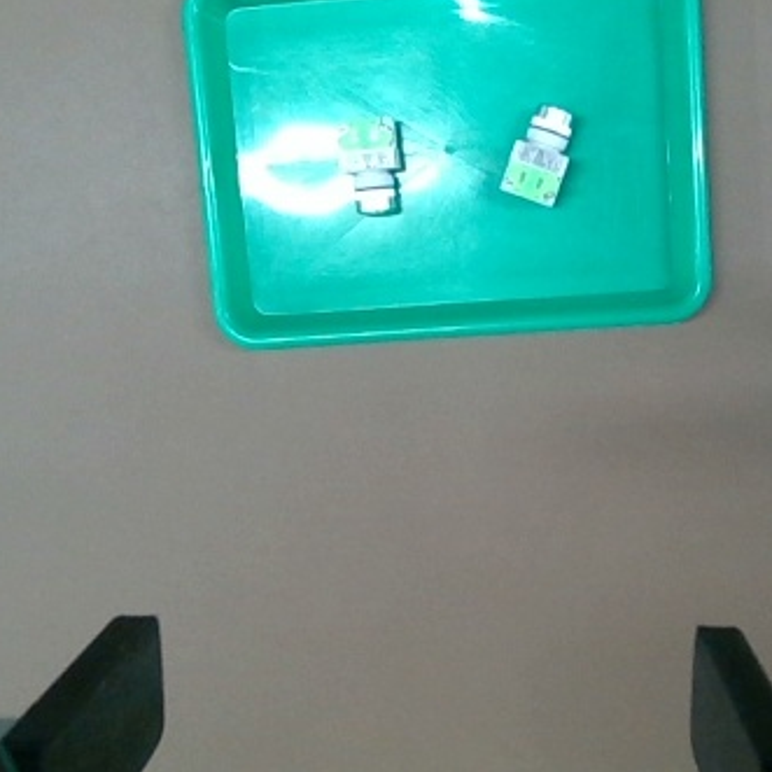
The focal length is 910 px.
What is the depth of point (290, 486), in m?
0.660
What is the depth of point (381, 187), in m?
0.609
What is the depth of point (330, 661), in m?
0.677
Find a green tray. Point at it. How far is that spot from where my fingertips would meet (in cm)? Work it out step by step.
Where the fingertips would meet: at (428, 678), depth ≈ 16.4 cm
Green tray: at (444, 40), depth ≈ 61.4 cm
Forward = object depth - fingertip depth = 61.4 - 16.4 = 45.0 cm
Right of the fingertips ≈ -1.8 cm
Down from the fingertips ≈ -26.3 cm
Distance = sqrt(forward^2 + right^2 + down^2) = sqrt(45.0^2 + (-1.8)^2 + (-26.3)^2) = 52.2 cm
